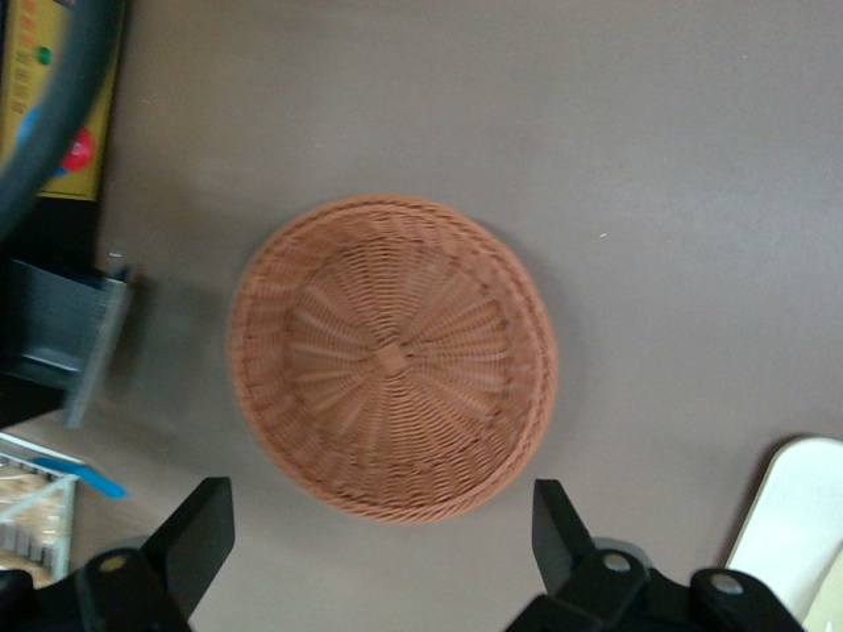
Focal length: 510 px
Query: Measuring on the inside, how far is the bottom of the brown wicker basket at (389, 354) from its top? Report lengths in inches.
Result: About 1.7 in.
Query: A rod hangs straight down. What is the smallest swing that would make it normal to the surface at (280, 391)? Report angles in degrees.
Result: About 51°.
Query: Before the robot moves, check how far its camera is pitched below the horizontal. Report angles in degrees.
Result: About 74°.
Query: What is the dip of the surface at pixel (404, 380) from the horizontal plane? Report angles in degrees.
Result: About 2°.
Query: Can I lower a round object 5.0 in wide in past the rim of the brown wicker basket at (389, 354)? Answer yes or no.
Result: Yes.
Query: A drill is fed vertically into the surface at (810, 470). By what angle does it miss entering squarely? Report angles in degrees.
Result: About 1°.
